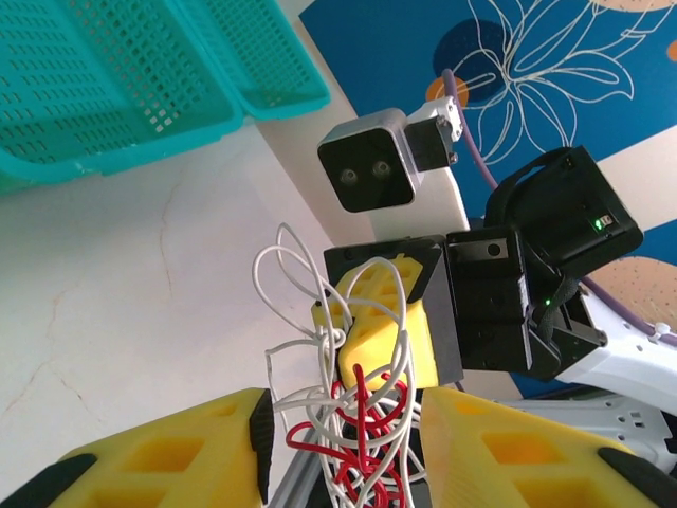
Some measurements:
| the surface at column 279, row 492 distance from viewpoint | 41.0 cm |
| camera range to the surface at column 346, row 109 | 67.4 cm |
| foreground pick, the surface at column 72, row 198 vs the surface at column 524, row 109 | the surface at column 72, row 198 |
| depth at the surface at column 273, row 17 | 64.0 cm |
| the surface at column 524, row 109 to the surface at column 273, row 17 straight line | 40.3 cm |
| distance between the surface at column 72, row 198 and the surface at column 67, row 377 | 15.5 cm |
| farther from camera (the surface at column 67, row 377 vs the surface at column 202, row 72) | the surface at column 202, row 72 |
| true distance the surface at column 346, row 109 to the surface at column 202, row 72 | 29.5 cm |
